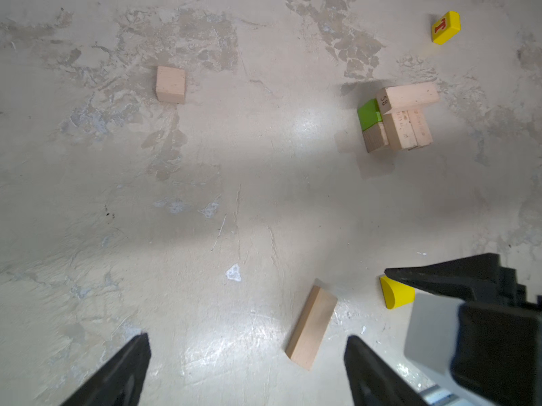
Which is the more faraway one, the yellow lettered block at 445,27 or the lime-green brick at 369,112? The yellow lettered block is the more distant one.
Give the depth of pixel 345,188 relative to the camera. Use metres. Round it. About 0.31 m from the camera.
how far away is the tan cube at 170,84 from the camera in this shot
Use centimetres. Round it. About 23 cm.
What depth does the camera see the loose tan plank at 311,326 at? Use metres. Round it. I'd say 0.25 m.
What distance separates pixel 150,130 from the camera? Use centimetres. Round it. 24 cm.
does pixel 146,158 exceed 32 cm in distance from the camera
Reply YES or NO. NO.
